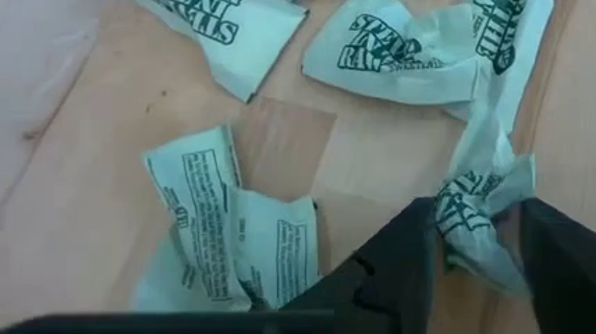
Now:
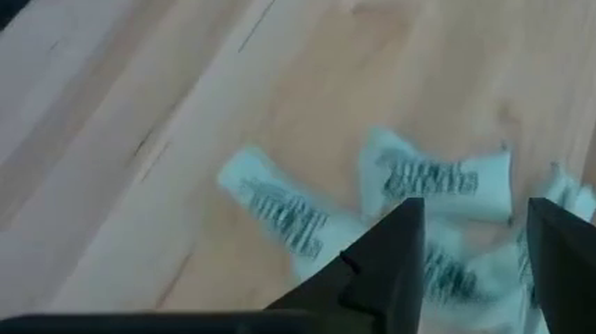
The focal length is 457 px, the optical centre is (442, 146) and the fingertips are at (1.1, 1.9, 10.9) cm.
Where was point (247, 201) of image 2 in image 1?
out of view
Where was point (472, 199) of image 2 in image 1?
out of view
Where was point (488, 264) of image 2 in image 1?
[437, 29]
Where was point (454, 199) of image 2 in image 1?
out of view
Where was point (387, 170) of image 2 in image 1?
out of view
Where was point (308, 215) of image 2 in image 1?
out of view
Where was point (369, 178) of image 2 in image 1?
out of view
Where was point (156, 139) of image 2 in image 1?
out of view
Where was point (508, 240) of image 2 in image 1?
[463, 1]
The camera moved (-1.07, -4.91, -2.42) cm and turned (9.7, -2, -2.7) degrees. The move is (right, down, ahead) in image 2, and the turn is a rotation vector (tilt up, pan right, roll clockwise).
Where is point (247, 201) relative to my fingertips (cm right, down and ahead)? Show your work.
Match in image 1: out of view, so can't triangulate
Estimated depth ≈ 16.3 cm
Right of the camera = (x - centre x) × depth / focal length = (247 - 442) × 16.3 / 457 = -7.0 cm
Down from the camera = (y - centre y) × depth / focal length = (201 - 146) × 16.3 / 457 = 2.0 cm
From the fingertips = (right, down, depth) - fingertips = (-7.0, 2.0, 16.3) - (1.1, 1.9, 10.9) = (-8.1, 0.1, 5.4) cm
Would closing now pinch that exact spot? no
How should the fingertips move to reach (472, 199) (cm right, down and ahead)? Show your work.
Match in image 1: out of view, so can't triangulate
Estimated depth ≈ 15.9 cm
Right of the camera = (x - centre x) × depth / focal length = (472 - 442) × 15.9 / 457 = 1.0 cm
Down from the camera = (y - centre y) × depth / focal length = (199 - 146) × 15.9 / 457 = 1.8 cm
From the fingertips = (right, down, depth) - fingertips = (1.0, 1.8, 15.9) - (1.1, 1.9, 10.9) = (-0.1, -0.1, 5.0) cm
Would closing now pinch that exact spot? no
